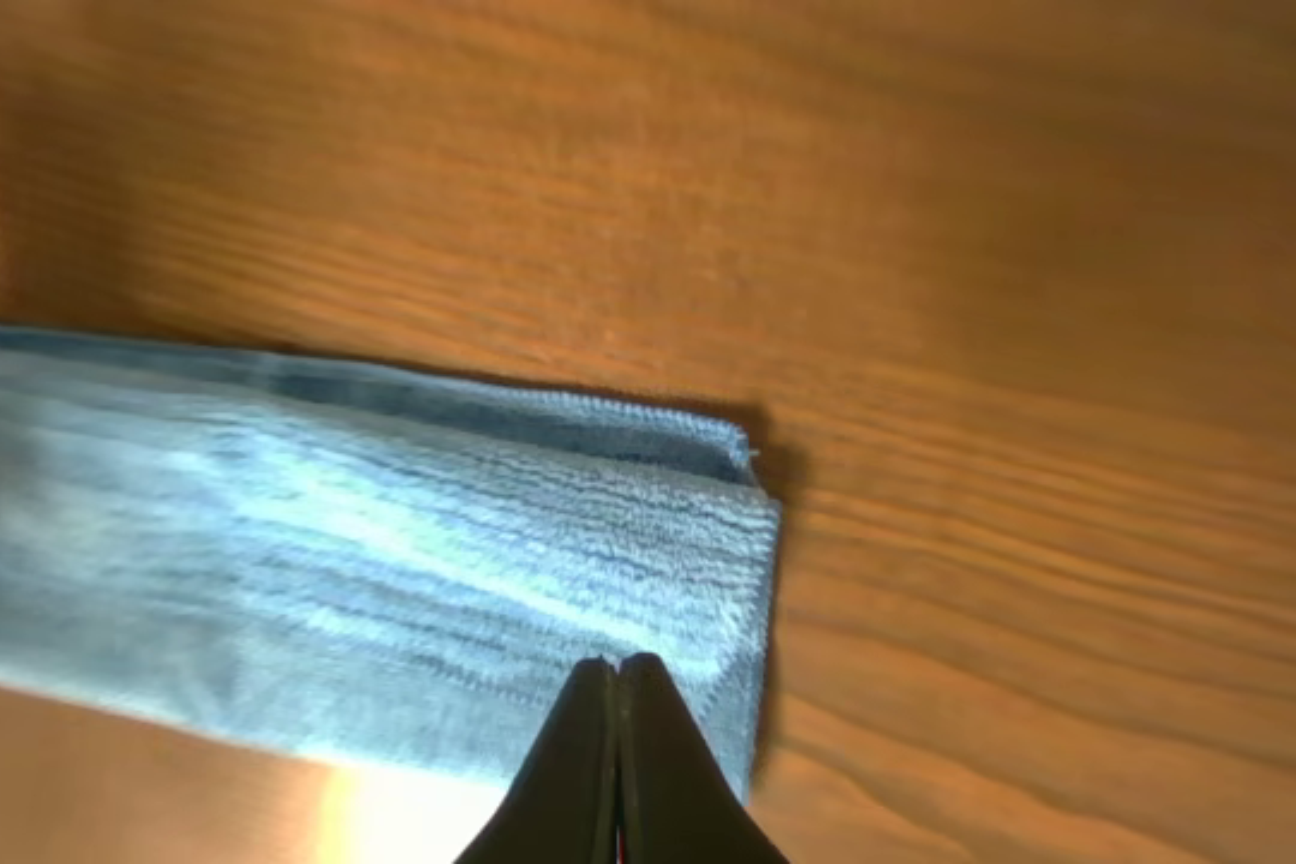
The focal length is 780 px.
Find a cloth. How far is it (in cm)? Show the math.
Position in the image: (296, 555)
Opposite edges: (275, 749), (323, 361)
Apparent span = sqrt((323 - 275)**2 + (749 - 361)**2) = 391 px
Actual span ~ 12.4 cm
Distance from the camera = focal length * actual span / apparent span = 780 * 12.4 / 391 = 24.7 cm
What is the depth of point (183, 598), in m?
0.247
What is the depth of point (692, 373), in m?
0.221
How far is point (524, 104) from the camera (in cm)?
22.5
